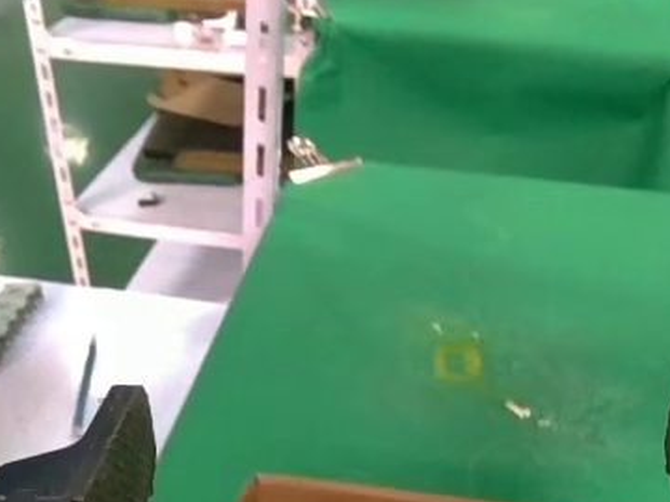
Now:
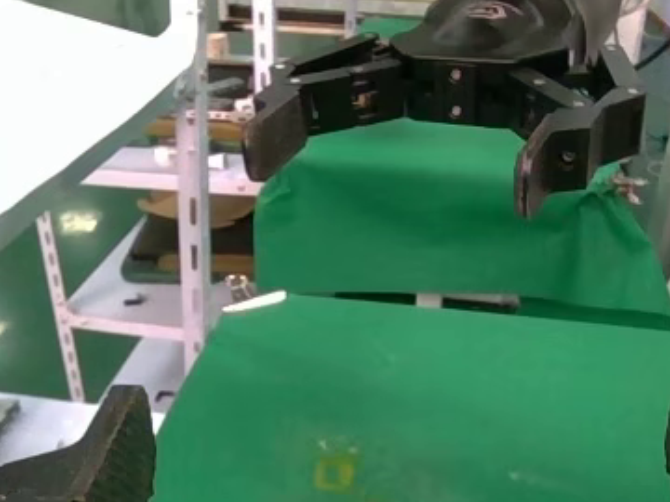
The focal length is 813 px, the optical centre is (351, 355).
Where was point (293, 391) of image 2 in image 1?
[389, 266]
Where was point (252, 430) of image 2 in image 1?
[347, 309]
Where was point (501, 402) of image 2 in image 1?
[644, 283]
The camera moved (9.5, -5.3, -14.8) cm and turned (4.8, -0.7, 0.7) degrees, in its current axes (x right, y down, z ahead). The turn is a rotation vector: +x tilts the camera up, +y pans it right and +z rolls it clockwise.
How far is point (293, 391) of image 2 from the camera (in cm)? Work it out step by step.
Same point in image 1: (389, 266)
Lens distortion: small
With the camera's turn undone = (389, 266) rotated by (-4.8, 0.7, -0.7) degrees = (398, 334)
Disparity in x = 398 − 293 = 105 px
Pixels from centre = 398 − 351 = 47 px
Depth = (focal length × move right − pixels from centre × move ahead) / disparity = (813 × 9.5 − 47 × (-14.8)) / 105 = (7723.5 − (-695.6)) / 105 = 8419.1 / 105 = 80.2 cm
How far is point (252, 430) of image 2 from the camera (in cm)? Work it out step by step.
Same point in image 1: (347, 309)
Lens distortion: small
With the camera's turn undone = (347, 309) rotated by (-4.8, 0.7, -0.7) degrees = (357, 377)
Disparity in x = 357 − 252 = 105 px
Pixels from centre = 357 − 351 = 6 px
Depth = (focal length × move right − pixels from centre × move ahead) / disparity = (813 × 9.5 − 6 × (-14.8)) / 105 = (7723.5 − (-88.8)) / 105 = 7812.3 / 105 = 74.4 cm
